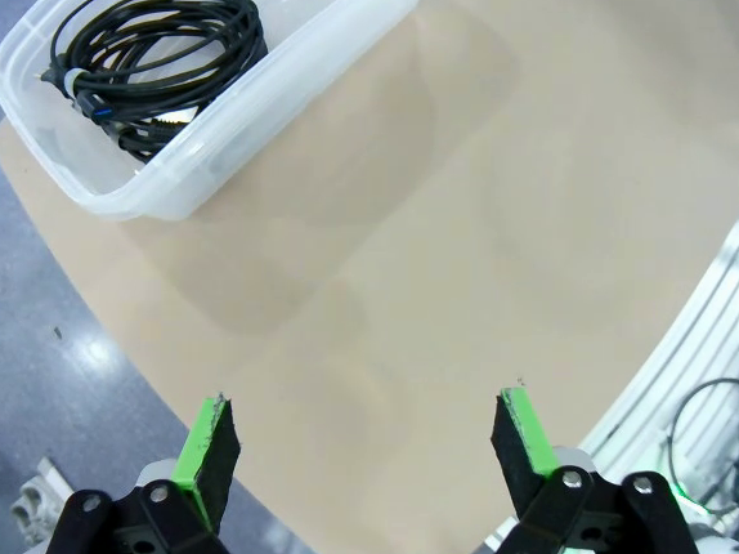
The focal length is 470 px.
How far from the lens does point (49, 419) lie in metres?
1.183

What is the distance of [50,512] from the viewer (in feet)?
3.453

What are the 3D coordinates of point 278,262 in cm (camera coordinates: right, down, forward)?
(-6.7, -1.1, 34.2)

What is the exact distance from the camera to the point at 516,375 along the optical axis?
33.4cm

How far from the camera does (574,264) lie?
0.344 meters

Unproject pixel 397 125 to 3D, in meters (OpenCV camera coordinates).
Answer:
(0.022, -0.119, 0.355)

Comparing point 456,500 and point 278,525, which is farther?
point 278,525

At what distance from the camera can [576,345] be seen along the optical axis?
0.337 meters

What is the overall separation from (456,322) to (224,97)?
0.724ft

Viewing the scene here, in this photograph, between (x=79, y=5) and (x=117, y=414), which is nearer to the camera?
(x=79, y=5)

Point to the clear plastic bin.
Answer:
[278, 93]

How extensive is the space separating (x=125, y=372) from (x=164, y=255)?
1058mm

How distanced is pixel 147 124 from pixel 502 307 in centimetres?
28.7

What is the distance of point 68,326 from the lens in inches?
47.97

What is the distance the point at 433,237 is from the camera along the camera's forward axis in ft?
1.133

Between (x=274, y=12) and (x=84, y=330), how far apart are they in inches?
48.06

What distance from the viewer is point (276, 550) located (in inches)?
45.56

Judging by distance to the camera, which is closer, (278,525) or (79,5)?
(79,5)
